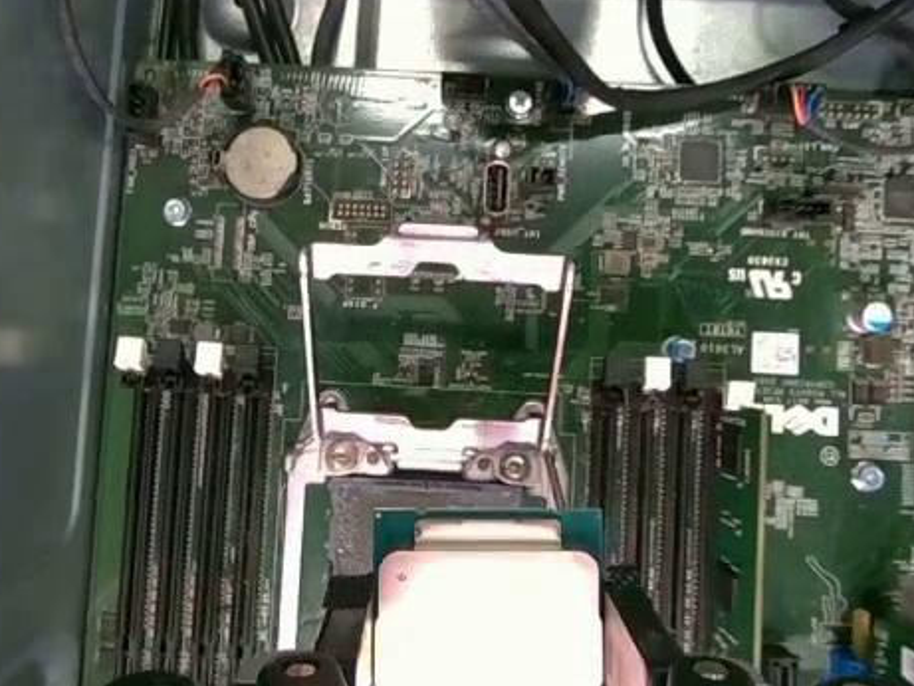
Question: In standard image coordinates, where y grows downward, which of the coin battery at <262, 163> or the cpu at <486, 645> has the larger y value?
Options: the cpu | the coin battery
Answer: the cpu

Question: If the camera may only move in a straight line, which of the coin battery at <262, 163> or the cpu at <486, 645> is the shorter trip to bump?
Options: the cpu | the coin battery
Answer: the cpu

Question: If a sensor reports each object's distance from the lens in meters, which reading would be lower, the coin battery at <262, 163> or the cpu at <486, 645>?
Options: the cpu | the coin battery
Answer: the cpu

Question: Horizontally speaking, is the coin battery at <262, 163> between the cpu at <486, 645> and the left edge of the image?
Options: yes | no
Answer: yes

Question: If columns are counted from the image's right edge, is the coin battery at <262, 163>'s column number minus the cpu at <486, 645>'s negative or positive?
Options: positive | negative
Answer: positive

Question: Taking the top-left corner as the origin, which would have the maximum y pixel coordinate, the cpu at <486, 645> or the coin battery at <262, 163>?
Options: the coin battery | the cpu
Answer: the cpu

